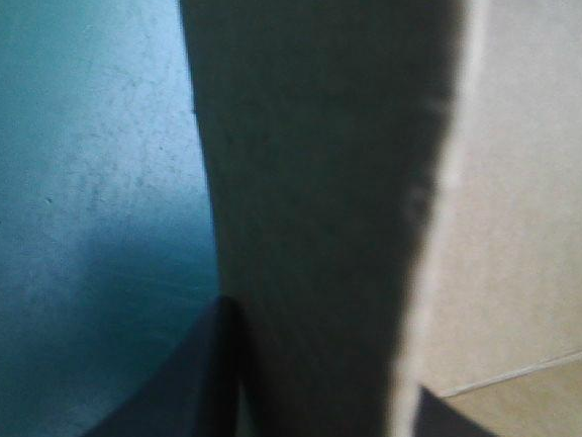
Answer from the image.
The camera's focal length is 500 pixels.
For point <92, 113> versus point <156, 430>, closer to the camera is point <156, 430>.
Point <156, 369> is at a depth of 12.0 inches.
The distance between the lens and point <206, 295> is 12.8 inches.
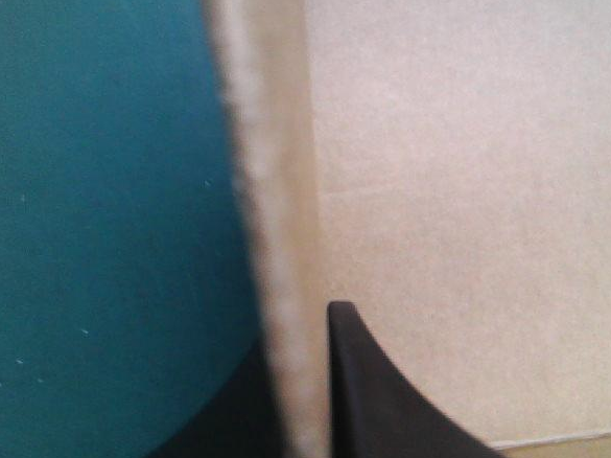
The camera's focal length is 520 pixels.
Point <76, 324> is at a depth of 7.8 inches.
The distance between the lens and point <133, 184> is 7.3 inches.
